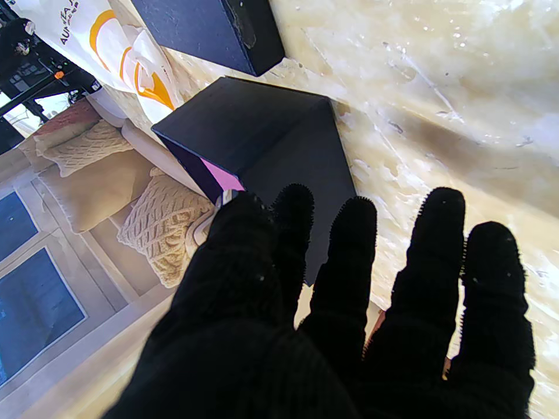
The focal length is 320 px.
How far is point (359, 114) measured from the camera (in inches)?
7.23

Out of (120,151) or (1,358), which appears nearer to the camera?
(1,358)

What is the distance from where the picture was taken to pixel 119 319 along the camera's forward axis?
534mm

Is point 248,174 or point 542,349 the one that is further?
point 542,349

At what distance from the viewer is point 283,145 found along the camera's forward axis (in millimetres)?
184

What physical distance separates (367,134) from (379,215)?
0.083 meters

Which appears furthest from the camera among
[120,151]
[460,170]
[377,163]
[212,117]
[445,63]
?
[120,151]

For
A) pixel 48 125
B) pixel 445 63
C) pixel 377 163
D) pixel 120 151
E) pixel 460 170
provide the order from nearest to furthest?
1. pixel 445 63
2. pixel 460 170
3. pixel 377 163
4. pixel 120 151
5. pixel 48 125

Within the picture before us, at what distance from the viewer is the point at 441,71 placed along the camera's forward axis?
0.126 m

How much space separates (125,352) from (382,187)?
48.3 cm

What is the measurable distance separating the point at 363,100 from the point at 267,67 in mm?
62

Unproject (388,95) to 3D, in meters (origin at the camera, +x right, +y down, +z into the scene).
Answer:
(0.055, -0.057, 0.157)

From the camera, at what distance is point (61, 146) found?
0.930 m

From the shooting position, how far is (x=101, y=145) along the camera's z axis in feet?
2.928

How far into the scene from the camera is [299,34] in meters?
0.174

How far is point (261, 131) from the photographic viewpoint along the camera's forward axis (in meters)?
0.194

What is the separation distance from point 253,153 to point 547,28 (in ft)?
0.442

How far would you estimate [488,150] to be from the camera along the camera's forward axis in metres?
0.135

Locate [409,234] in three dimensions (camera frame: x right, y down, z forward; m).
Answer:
(0.100, 0.019, 0.237)

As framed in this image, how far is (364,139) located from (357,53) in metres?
0.056

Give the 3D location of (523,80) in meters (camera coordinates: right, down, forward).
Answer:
(0.086, -0.045, 0.105)

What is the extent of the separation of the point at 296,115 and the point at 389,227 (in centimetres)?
12.3

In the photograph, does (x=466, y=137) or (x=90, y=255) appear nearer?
(x=466, y=137)
